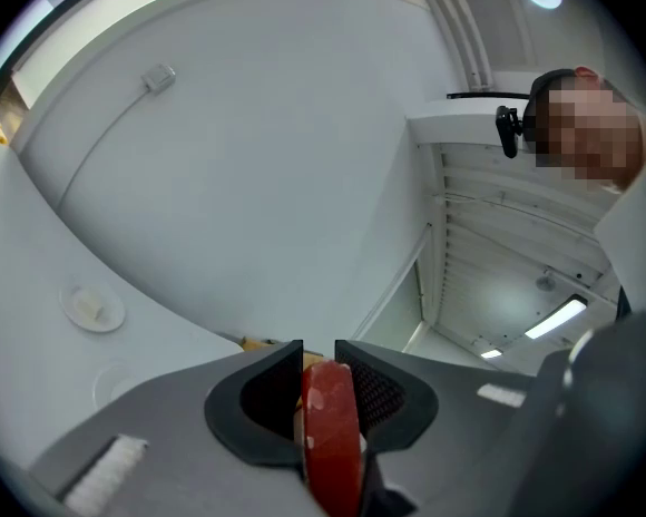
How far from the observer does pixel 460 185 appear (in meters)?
1.21

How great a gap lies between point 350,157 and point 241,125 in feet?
1.68

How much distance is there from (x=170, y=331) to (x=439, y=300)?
3.92 metres

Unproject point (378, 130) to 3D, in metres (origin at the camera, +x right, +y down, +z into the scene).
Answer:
(0.312, -0.717, 0.800)

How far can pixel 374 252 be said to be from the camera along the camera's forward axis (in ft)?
3.79

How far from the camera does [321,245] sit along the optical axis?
0.83 meters

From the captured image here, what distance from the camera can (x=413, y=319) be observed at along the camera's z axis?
329.3 centimetres

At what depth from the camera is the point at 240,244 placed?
0.59 m

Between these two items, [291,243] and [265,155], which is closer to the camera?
[265,155]

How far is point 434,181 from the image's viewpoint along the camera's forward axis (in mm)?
1191

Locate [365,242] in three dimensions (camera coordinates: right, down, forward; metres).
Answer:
(0.272, -0.104, 1.052)

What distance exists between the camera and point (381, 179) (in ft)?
3.10

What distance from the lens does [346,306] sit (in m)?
1.19

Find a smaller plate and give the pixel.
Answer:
(95,308)

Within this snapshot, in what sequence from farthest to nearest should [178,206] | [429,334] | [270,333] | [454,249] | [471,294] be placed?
[429,334]
[471,294]
[454,249]
[270,333]
[178,206]

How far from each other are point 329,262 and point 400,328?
9.163 feet

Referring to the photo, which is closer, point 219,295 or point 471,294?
point 219,295

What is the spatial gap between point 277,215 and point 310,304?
534 millimetres
